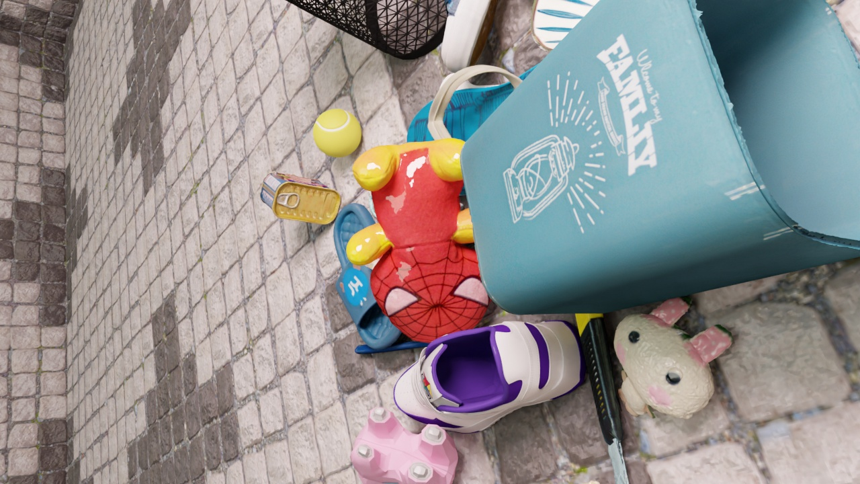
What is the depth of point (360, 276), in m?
0.747
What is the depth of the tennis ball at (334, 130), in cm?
83.8
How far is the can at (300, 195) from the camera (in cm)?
87.0
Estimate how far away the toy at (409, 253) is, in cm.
61.6
